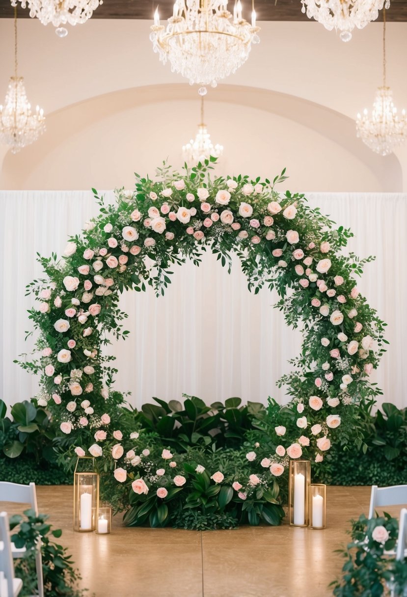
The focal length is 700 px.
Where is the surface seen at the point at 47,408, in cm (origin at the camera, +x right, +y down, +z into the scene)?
(-126, 89, 570)

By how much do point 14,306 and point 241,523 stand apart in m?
3.56

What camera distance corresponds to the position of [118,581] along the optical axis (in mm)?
4512

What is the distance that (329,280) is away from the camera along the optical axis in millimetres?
5680

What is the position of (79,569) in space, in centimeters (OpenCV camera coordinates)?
(-82, 178, 463)

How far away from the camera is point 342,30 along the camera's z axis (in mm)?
5559

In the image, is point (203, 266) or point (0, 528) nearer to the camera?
point (0, 528)

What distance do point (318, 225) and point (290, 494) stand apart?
2.22 meters

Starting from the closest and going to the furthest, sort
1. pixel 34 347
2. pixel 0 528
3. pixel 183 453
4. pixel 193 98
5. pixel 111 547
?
pixel 0 528 < pixel 111 547 < pixel 183 453 < pixel 34 347 < pixel 193 98

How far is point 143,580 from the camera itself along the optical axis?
4531 millimetres

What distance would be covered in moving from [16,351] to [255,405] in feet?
8.80

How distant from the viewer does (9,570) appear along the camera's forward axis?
333 centimetres

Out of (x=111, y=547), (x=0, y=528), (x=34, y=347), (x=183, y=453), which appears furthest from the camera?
(x=34, y=347)

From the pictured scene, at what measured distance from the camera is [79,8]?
17.2 ft

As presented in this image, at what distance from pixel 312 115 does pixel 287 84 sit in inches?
25.6

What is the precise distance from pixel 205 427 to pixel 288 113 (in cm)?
421

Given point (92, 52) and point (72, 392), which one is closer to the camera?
point (72, 392)

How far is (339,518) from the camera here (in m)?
6.06

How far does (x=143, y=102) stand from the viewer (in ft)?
29.8

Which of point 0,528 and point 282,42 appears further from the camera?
point 282,42

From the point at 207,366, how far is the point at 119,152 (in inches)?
126

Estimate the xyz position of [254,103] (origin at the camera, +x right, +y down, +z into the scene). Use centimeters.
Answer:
(65, -251, 905)

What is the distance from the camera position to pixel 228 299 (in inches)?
308
